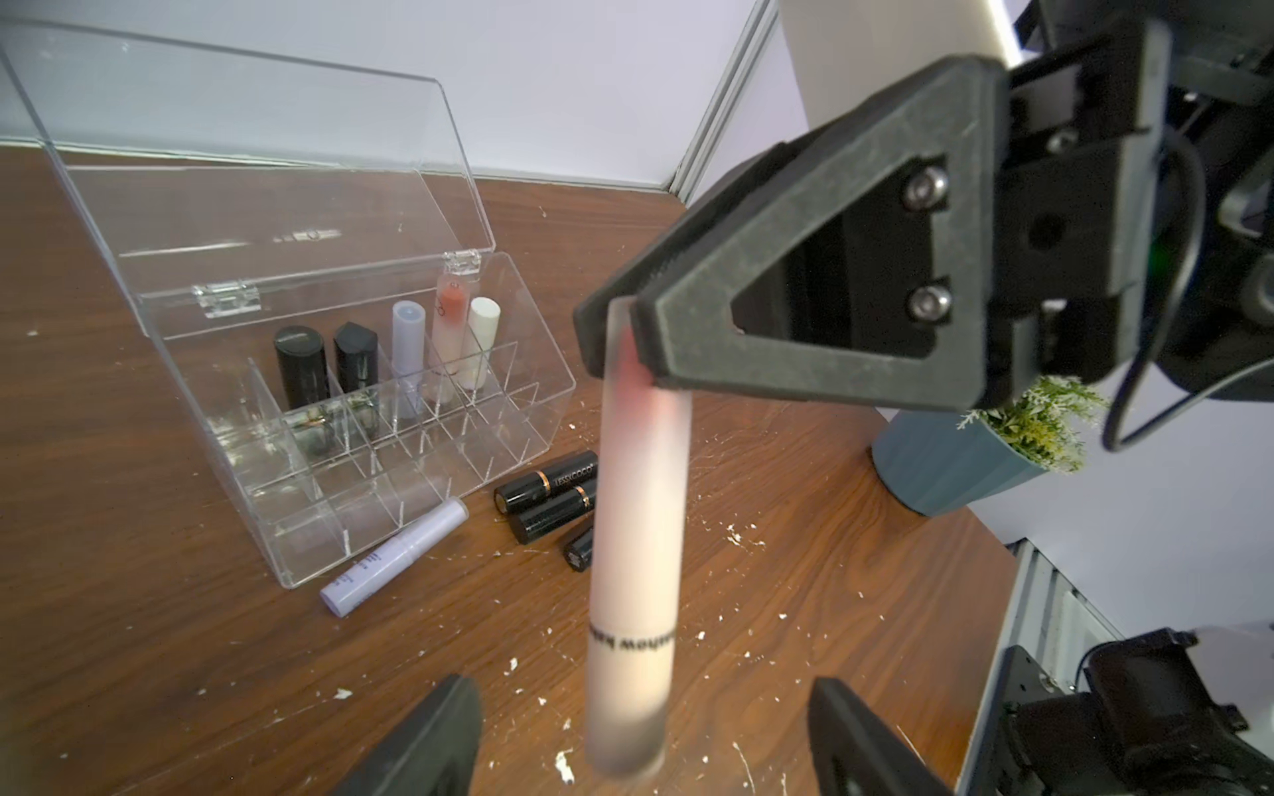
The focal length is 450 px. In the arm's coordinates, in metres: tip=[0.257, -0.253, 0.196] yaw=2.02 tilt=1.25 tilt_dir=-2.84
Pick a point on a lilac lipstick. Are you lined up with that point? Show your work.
Lilac lipstick: pixel (398, 556)
Spot straight below the gripper: (638, 687)
Offset right in the picture ≈ -0.071 m
Offset up in the picture ≈ 0.092 m
Picture right, in the arm's axes = (cos(yaw), sin(yaw)) = (cos(2.02), sin(2.02)) = (-0.434, 0.901)
Picture up, in the arm's axes = (-sin(yaw), cos(yaw)) = (-0.901, -0.434)
Move = offset right · picture right + offset up · picture up = -0.071 · (-0.434, 0.901) + 0.092 · (-0.901, -0.434) = (-0.052, -0.104) m
Goal = tip + move = (0.257, -0.253) + (-0.052, -0.104) = (0.205, -0.357) m
Length of the move = √((-0.052)² + (-0.104)²) = 0.116 m
Lined up (within 0.02 m)? 0.116 ≥ 0.02, so no
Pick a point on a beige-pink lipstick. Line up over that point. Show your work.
Beige-pink lipstick: pixel (638, 550)
Spot straight below the gripper: (638, 687)
Offset right in the picture ≈ -0.013 m
Offset up in the picture ≈ 0.013 m
Picture right, in the arm's axes = (cos(yaw), sin(yaw)) = (cos(2.02), sin(2.02)) = (-0.434, 0.901)
Picture up, in the arm's axes = (-sin(yaw), cos(yaw)) = (-0.901, -0.434)
Move = offset right · picture right + offset up · picture up = -0.013 · (-0.434, 0.901) + 0.013 · (-0.901, -0.434) = (-0.006, -0.017) m
Goal = tip + move = (0.257, -0.253) + (-0.006, -0.017) = (0.251, -0.270) m
Length of the move = √((-0.006)² + (-0.017)²) = 0.018 m
Lined up before moving (within 0.02 m)? 0.018 < 0.02, so yes
